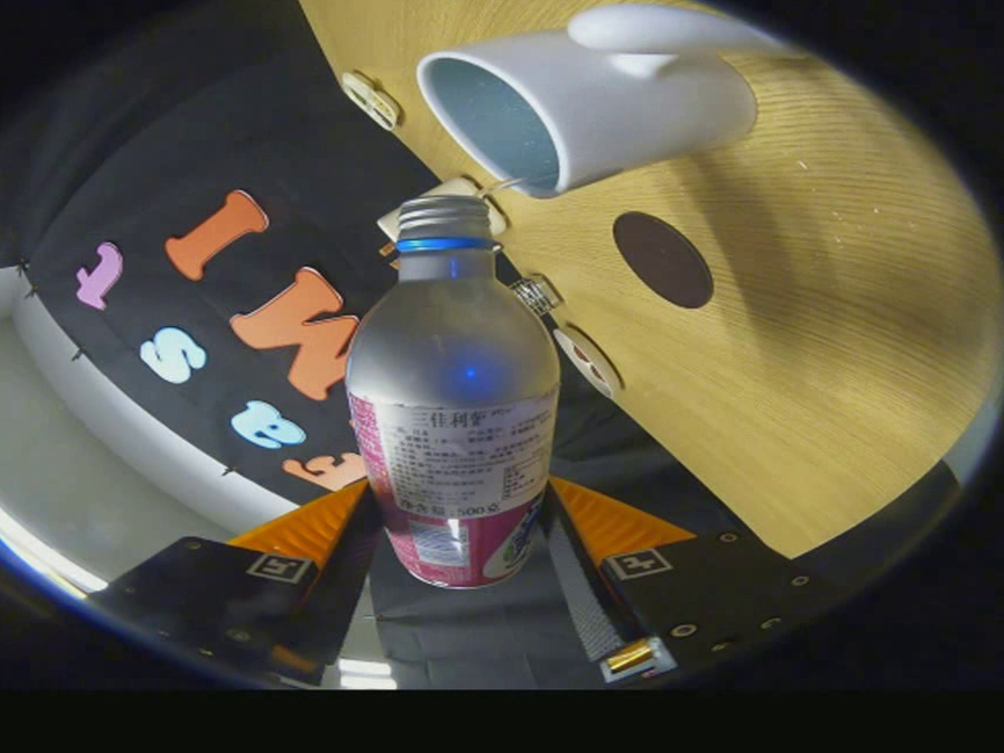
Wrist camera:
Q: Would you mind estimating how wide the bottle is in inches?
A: 2.3 inches
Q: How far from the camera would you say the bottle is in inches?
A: 3.5 inches
